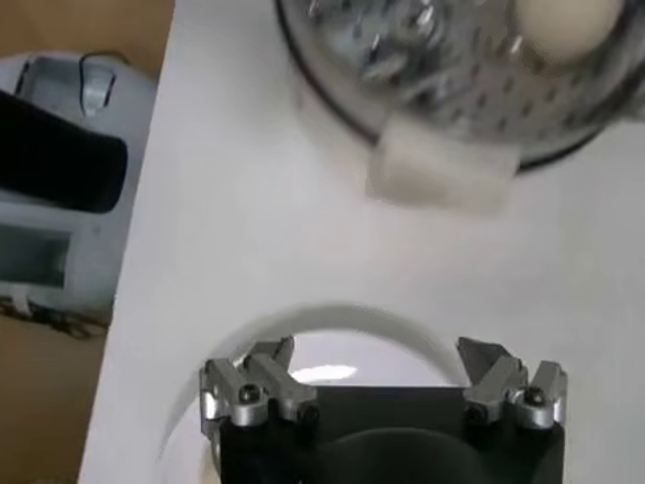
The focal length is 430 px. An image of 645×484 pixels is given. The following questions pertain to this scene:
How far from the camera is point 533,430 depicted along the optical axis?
142 mm

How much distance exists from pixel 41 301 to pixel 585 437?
3.272 ft

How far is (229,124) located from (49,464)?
108.7 centimetres

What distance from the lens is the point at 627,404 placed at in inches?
16.52

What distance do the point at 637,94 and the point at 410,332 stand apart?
277 millimetres

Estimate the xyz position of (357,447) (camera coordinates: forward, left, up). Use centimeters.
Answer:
(13.1, -1.1, -6.3)

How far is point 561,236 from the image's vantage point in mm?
444

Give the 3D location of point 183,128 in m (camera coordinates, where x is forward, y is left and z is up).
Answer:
(0.460, 0.144, 0.118)

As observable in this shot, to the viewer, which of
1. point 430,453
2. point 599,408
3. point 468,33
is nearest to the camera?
point 430,453

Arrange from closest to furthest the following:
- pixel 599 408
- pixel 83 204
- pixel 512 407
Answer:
1. pixel 512 407
2. pixel 599 408
3. pixel 83 204

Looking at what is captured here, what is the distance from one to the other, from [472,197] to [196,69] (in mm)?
348

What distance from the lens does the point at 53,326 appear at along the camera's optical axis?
1.047 meters

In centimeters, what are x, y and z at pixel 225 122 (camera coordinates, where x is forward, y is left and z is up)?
(46.1, 10.1, 12.5)

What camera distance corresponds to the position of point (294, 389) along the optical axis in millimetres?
156

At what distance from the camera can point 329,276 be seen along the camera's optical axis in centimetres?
43.8

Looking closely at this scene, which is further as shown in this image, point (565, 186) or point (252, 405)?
point (565, 186)

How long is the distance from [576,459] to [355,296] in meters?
0.278

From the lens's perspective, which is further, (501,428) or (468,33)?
(468,33)

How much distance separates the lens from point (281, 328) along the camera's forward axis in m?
0.430

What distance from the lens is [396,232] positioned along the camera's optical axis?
1.456 feet

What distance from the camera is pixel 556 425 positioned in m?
0.145

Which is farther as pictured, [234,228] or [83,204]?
[83,204]

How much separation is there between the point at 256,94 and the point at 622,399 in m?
0.500
